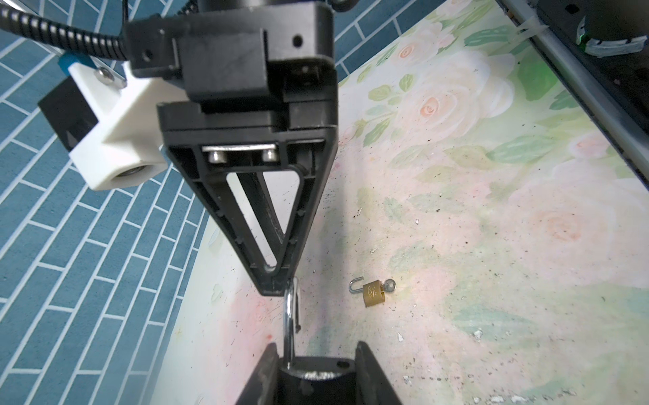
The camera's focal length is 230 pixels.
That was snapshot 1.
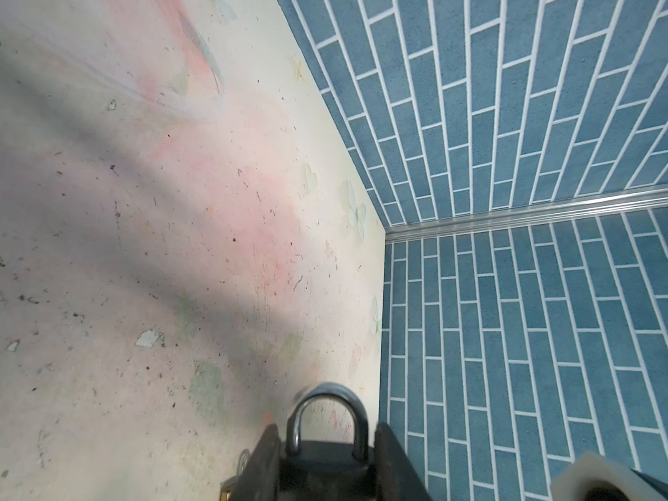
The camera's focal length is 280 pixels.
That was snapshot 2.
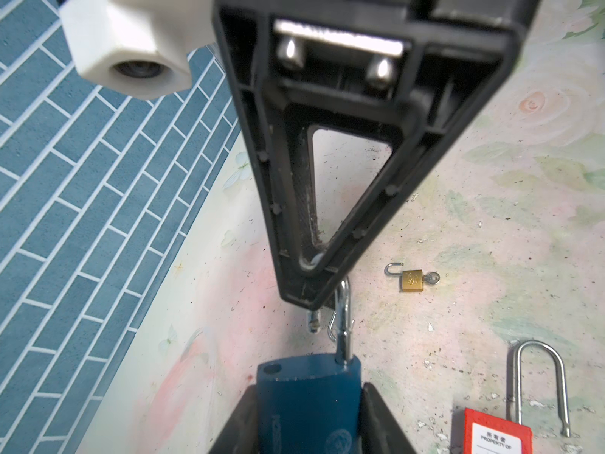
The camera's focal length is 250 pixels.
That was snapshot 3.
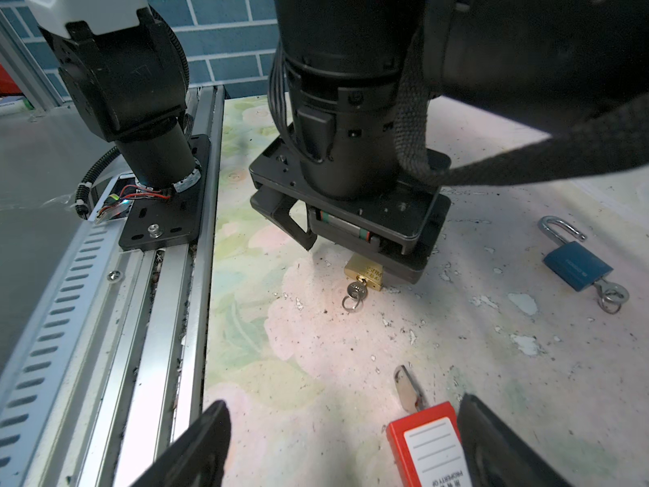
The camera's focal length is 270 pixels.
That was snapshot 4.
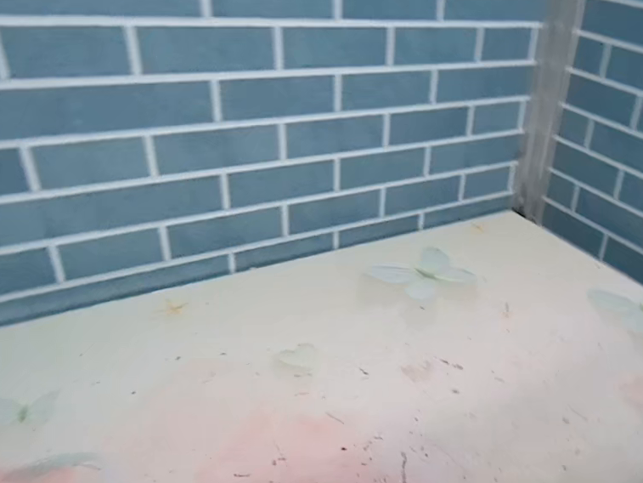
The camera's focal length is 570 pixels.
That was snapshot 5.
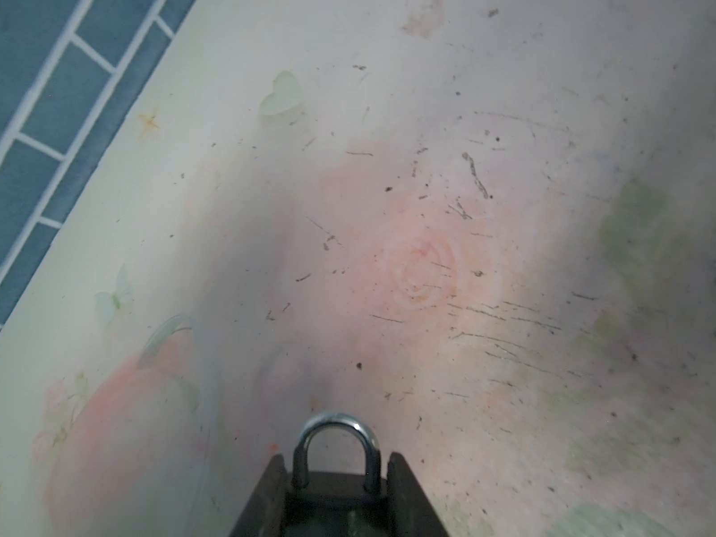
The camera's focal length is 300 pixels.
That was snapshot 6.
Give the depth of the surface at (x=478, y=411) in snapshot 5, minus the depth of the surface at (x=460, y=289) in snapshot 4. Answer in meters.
0.20 m
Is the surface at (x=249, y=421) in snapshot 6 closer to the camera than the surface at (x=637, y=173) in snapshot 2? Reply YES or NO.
YES
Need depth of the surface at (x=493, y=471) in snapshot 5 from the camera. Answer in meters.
0.37 m
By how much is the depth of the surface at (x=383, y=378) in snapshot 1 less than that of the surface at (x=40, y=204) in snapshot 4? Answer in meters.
0.26 m
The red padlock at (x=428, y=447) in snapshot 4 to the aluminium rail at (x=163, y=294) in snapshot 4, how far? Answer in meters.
0.23 m
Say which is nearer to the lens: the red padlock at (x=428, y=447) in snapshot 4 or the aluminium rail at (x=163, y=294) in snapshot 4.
the red padlock
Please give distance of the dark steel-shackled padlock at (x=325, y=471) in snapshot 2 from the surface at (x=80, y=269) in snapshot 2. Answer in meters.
0.16 m
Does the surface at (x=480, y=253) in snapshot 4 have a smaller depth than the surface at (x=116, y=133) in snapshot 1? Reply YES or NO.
NO
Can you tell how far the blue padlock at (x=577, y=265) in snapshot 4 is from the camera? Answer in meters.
0.21 m
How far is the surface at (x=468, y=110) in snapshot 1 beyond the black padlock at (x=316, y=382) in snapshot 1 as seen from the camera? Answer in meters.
0.18 m
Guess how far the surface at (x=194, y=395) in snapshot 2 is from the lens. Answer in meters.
0.20 m
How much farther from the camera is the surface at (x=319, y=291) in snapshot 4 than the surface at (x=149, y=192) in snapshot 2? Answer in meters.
0.04 m
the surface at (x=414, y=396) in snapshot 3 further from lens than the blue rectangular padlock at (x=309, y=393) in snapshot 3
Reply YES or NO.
YES
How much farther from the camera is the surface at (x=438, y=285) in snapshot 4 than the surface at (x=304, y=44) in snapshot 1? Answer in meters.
0.16 m
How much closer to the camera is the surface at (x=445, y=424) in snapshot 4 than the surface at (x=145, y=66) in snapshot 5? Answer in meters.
0.40 m
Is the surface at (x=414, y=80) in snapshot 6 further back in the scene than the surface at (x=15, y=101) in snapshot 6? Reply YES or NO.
NO
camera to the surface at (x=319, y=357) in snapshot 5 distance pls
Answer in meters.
0.49 m
